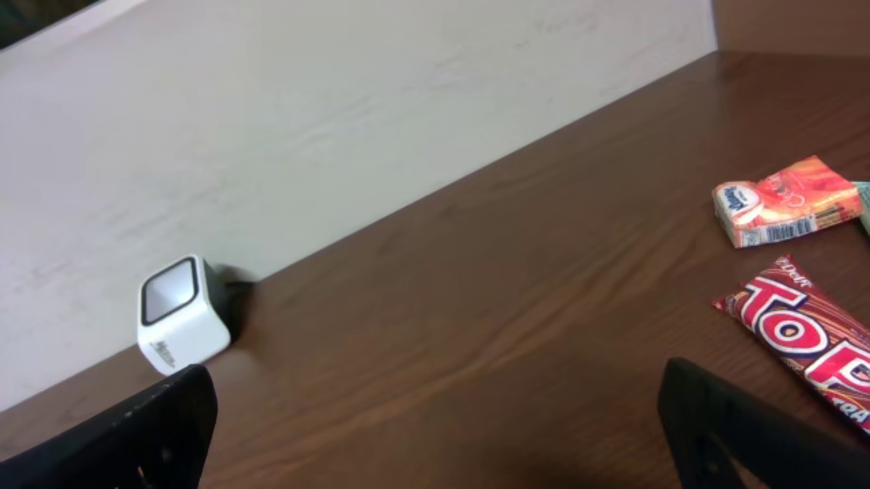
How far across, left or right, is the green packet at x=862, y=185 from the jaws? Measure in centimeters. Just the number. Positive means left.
-28.2

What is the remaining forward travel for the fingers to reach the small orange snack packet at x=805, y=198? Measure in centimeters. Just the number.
21.3

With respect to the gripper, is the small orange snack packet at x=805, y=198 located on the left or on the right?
right

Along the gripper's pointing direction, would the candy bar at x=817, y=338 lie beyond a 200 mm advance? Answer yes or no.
no

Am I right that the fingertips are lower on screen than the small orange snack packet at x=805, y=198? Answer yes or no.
yes

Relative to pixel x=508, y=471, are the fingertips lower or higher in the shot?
higher

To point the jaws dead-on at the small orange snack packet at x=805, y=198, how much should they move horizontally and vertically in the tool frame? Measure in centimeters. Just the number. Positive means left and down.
[-25.4, 2.5]

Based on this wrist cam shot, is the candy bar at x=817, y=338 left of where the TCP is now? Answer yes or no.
no

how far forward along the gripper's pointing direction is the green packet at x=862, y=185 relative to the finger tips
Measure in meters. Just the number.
0.207

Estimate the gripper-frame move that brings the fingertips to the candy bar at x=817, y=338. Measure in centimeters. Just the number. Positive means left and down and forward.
[-19.9, 6.8, 11.4]

